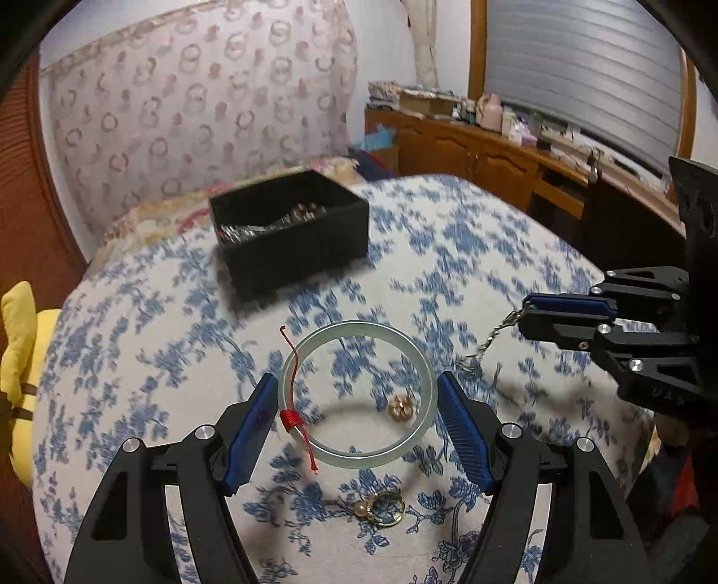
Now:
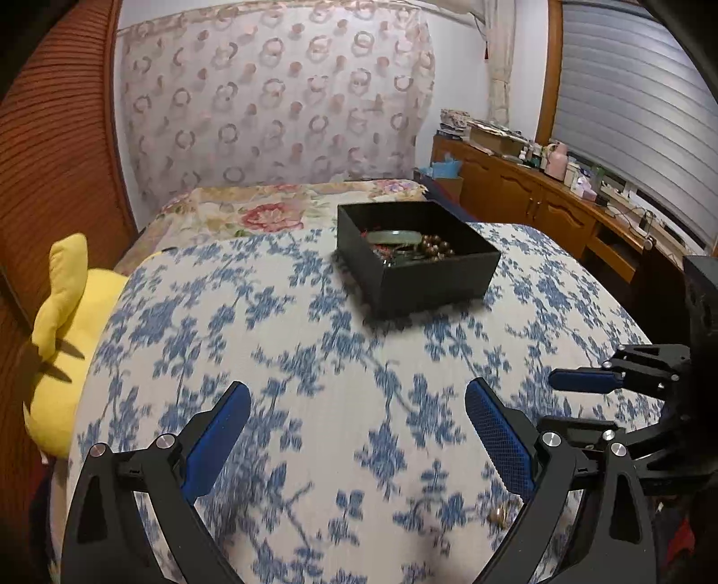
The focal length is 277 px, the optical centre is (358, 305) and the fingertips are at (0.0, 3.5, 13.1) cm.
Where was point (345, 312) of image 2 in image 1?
[213, 301]
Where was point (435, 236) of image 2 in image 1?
[311, 203]
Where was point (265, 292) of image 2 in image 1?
[153, 296]
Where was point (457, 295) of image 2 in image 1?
[330, 259]
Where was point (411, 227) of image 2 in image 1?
[288, 200]
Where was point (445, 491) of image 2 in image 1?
[299, 480]
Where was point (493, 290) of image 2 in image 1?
[381, 246]
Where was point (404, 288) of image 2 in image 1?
[255, 264]
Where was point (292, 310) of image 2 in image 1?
[171, 309]
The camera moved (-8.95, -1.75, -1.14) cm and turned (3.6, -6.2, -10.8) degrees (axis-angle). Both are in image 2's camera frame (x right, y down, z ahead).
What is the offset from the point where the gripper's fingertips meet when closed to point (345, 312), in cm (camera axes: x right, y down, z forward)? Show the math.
In image 1: (213, 301)
Lens distortion: too large to triangulate
Depth by eye ≈ 24.5 cm
Right of the camera = (x - centre x) × depth / focal length = (345 - 358) × 24.5 / 277 = -1.1 cm
Down from the camera = (y - centre y) × depth / focal length = (312 - 305) × 24.5 / 277 = 0.6 cm
Offset = (right, down, depth) - fingertips = (-1.1, 0.6, 24.5) - (0.0, 3.5, 13.1) = (-1.1, -2.9, 11.4) cm
Between the fingers? no
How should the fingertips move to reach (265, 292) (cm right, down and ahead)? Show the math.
In image 1: (153, 296)
Lens distortion: too large to triangulate
Depth by eye ≈ 25.9 cm
Right of the camera ≈ -9.0 cm
Down from the camera ≈ -1.3 cm
Offset = (right, down, depth) - fingertips = (-9.0, -1.3, 25.9) - (0.0, 3.5, 13.1) = (-9.0, -4.8, 12.8) cm
Between the fingers? no
